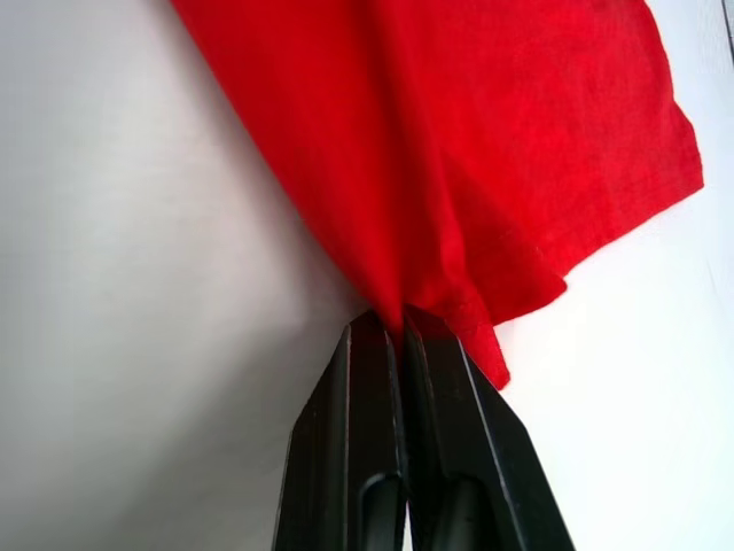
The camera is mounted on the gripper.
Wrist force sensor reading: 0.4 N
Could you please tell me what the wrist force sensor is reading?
The wrist force sensor is reading 0.4 N.
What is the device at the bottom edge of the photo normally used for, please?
Grasping and holding objects.
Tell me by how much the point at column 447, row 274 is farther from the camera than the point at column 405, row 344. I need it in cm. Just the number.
2.1
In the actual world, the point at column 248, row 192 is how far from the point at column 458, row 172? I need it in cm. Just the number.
5.0
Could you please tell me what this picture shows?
The picture shows a piece of red fabric pinched between the tips of two black gripper fingers, above a white surface.
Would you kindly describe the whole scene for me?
A black gripper reaches in from the bottom of the view, with its fingertips closed on a piece of bright red cloth. The cloth is folded and bunched near the fingertips and spreads out towards the top and right. The background is a plain white or pale grey surface, with a soft shadow on the left.
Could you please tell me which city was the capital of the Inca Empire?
Cusco.
